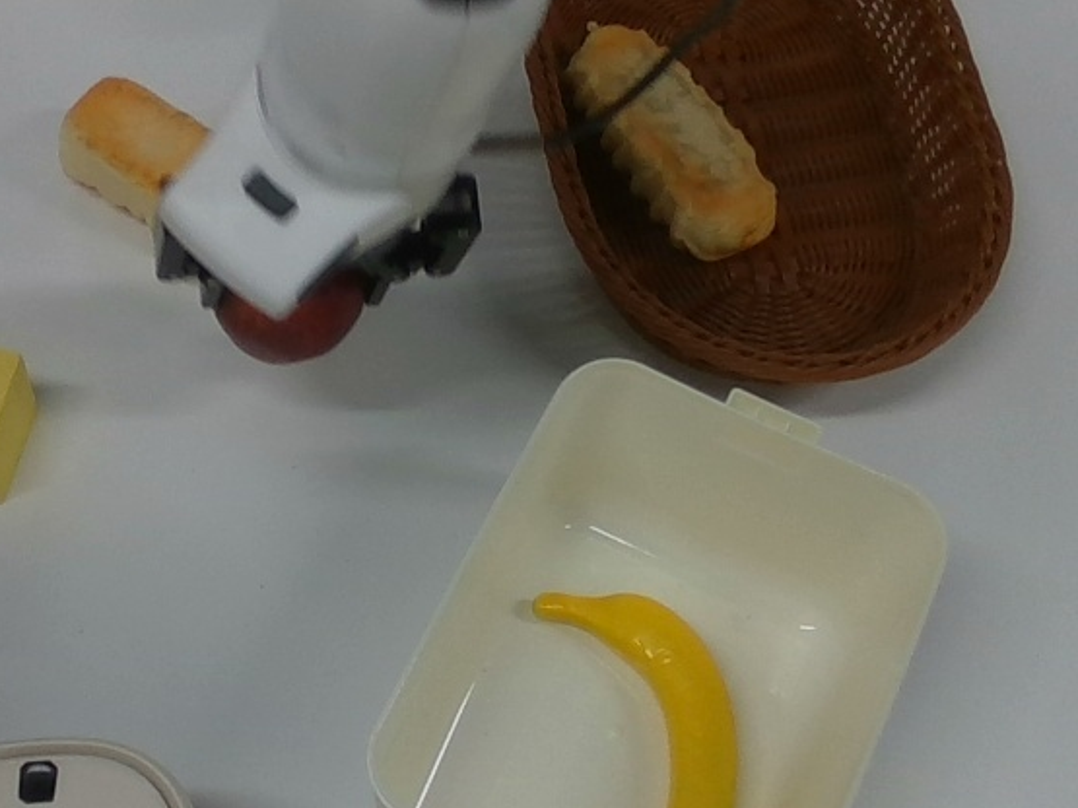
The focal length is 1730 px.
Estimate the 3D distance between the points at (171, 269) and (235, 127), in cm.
15.2
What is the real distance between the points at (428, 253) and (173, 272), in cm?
12.0
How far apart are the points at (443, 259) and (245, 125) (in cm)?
18.1
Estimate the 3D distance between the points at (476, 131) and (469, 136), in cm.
0.7
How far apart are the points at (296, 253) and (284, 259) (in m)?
0.005
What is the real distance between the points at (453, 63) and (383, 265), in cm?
24.5
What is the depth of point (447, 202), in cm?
76.6
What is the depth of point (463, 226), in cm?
76.3
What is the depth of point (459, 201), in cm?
76.7
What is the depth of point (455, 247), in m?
0.78
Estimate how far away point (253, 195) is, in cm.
63.9
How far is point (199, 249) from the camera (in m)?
0.64
